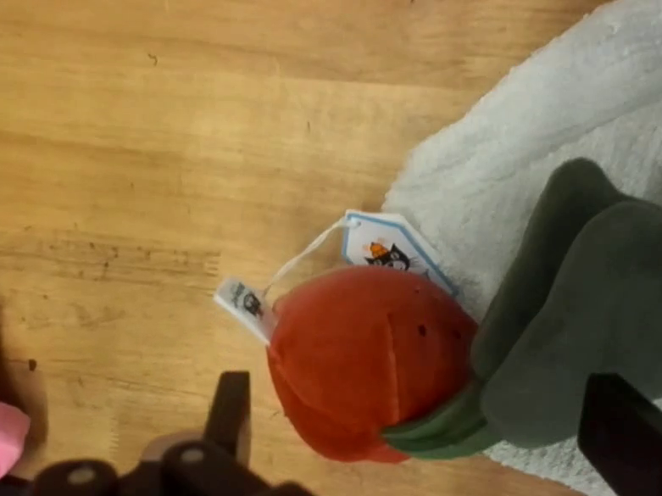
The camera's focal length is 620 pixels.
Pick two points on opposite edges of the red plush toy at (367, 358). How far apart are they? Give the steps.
Physical span ≈ 6.9 cm
Endpoints: (351, 461), (383, 267)
Apparent span = sqrt((383 - 351)^2 + (461 - 267)^2) = 197 px
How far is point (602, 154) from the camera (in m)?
0.216
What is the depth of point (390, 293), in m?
0.207
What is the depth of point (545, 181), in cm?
21.9
